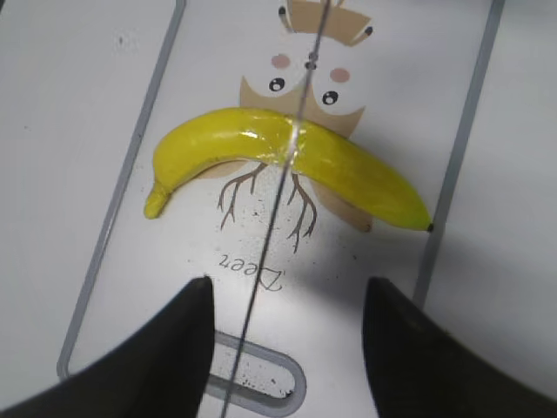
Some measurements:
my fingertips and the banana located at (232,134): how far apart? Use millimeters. I'd put it at 161 millimeters.
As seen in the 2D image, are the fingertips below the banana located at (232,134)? Yes.
